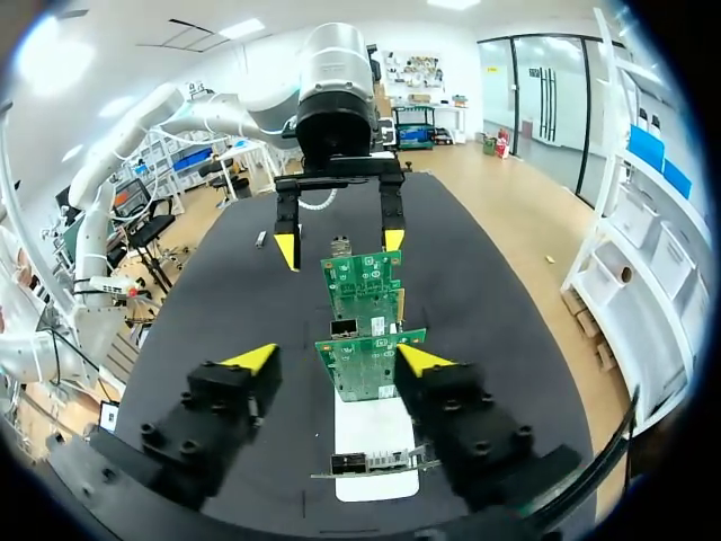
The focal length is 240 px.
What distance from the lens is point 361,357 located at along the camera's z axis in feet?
0.489

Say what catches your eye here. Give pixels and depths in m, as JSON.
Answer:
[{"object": "card", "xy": [371, 363], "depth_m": 0.156}]

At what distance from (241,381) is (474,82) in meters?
4.895

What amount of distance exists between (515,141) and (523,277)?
3.293 m

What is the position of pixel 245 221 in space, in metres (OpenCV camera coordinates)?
(-0.275, -0.114, 0.602)

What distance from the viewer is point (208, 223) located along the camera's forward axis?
2442 millimetres

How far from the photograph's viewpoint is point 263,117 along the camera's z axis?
0.995 feet

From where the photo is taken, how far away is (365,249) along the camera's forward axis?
433 mm

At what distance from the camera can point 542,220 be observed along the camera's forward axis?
1595mm

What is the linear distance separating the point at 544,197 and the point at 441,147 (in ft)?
6.778

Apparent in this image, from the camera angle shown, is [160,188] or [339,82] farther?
[160,188]

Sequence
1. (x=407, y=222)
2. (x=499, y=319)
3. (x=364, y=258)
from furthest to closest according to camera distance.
(x=407, y=222)
(x=499, y=319)
(x=364, y=258)

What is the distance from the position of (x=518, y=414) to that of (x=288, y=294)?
0.366 m

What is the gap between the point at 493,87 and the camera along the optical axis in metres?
2.742

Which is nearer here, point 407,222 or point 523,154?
point 407,222

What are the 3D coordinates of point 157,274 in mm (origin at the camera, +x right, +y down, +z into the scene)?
(-1340, 80, 1299)

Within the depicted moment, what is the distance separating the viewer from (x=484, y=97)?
3066 millimetres

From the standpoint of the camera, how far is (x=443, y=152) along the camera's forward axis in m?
3.180
